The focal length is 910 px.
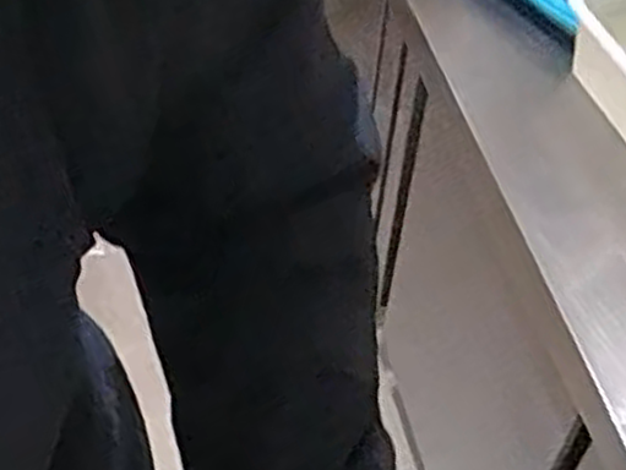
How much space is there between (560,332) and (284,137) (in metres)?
0.52

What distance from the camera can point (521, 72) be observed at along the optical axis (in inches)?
42.43

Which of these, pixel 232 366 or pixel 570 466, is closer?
pixel 232 366

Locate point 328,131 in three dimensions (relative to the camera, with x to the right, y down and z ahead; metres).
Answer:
(0.007, -0.044, 0.387)

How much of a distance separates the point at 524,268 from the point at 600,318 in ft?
0.33

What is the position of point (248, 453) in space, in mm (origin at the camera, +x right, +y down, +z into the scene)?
(-31, 104, 432)

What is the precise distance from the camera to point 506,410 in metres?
1.00

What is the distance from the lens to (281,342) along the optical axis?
41.7 centimetres

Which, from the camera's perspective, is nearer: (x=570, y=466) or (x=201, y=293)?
(x=201, y=293)

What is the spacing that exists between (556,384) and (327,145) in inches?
21.19

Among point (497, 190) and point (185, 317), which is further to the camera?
point (497, 190)

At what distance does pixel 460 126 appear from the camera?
0.99m

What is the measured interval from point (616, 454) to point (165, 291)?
18.19 inches

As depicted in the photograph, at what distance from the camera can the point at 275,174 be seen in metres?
0.40

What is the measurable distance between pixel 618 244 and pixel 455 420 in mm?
375

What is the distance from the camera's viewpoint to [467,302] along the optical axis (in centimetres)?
104.3

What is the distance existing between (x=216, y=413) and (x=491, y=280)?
1.911ft

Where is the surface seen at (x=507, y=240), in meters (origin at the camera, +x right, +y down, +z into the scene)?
(0.198, 0.006, 0.917)

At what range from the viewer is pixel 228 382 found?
0.43 m

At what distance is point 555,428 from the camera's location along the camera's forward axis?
883 millimetres

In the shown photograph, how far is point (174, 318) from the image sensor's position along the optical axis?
1.473 feet
